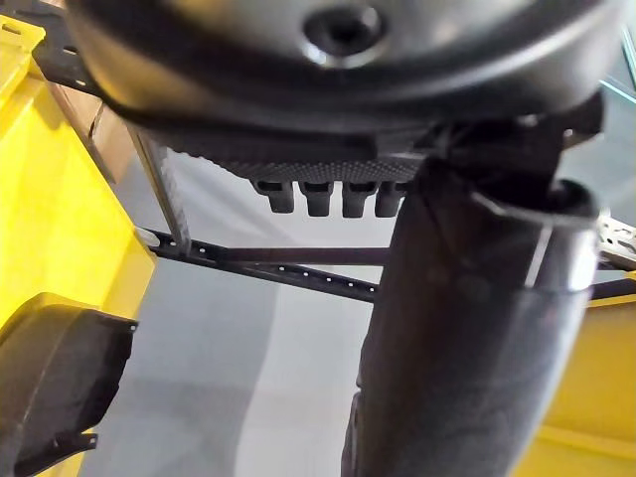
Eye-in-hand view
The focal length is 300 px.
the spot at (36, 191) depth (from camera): 21.4 cm
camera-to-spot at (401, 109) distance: 4.7 cm
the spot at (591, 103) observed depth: 5.1 cm
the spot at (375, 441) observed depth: 6.6 cm
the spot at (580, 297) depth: 4.5 cm
